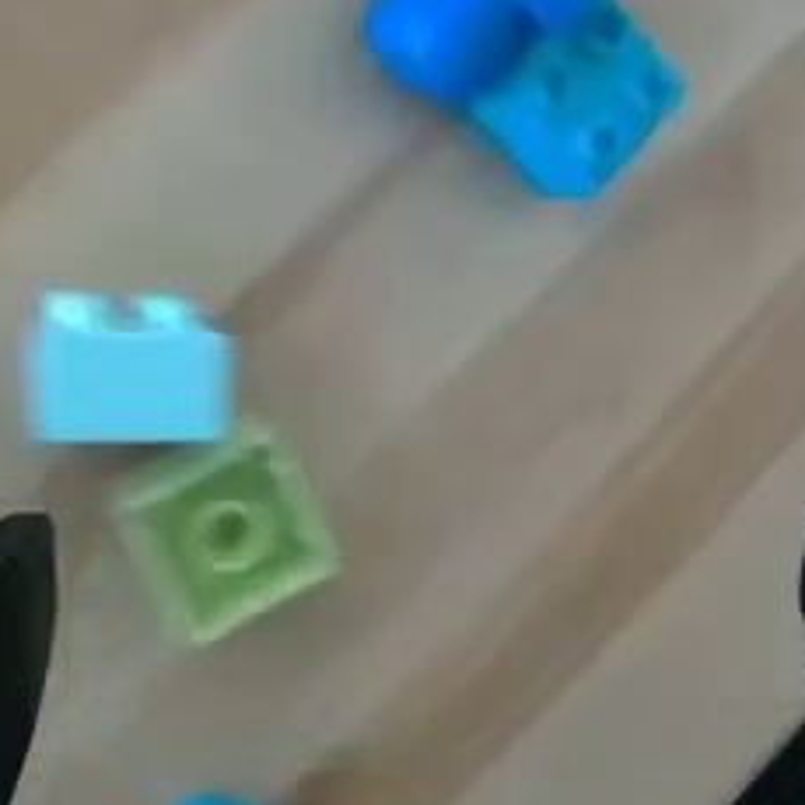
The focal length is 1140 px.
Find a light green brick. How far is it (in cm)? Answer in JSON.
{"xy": [225, 533], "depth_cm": 21.7}
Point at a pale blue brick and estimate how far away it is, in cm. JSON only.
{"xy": [131, 372], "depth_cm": 19.7}
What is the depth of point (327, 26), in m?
0.232
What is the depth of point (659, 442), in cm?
27.1
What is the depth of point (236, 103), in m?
0.228
